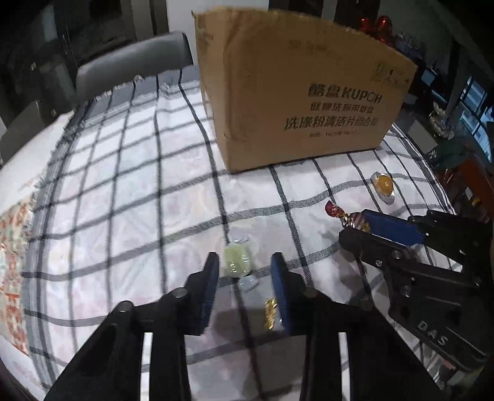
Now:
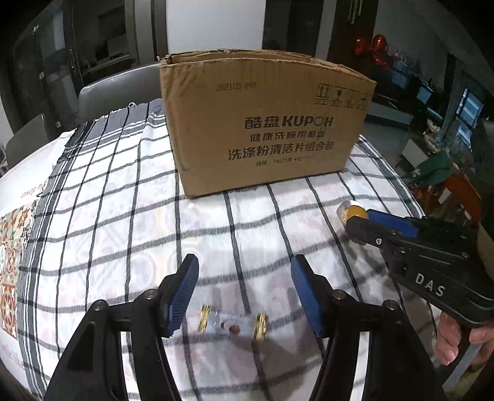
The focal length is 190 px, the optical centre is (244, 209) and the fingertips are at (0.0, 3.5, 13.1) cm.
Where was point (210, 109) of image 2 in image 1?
[278, 65]
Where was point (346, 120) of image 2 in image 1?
[391, 99]
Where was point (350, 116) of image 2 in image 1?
[395, 95]
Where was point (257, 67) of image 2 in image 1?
[330, 31]
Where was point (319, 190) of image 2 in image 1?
[361, 167]
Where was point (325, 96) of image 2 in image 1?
[380, 73]
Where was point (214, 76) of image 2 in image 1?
[287, 31]
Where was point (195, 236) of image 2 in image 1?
[246, 218]
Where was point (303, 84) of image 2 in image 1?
[365, 58]
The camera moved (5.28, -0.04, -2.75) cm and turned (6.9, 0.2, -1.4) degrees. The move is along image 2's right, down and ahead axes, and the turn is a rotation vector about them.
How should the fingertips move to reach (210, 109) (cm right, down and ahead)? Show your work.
Same point in image 1: (278, 65)
Lens distortion: too large to triangulate
Depth: about 14.0 cm
Right of the camera: about -2.8 cm
Down from the camera: about -8.4 cm
Offset = (right, down, depth) - fingertips = (-2.8, -8.4, 14.0) - (0.0, 3.5, 13.1) = (-2.8, -11.9, 0.9) cm
Would the fingertips close on that exact spot? no
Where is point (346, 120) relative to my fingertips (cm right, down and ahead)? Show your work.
Same point in image 1: (391, 99)
Lens distortion: too large to triangulate
Depth: about 18.5 cm
Right of the camera: about 12.2 cm
Down from the camera: about -10.7 cm
Offset = (right, down, depth) - fingertips = (12.2, -10.7, 18.5) - (0.0, 3.5, 13.1) = (12.2, -14.2, 5.4) cm
Would the fingertips close on that exact spot? no
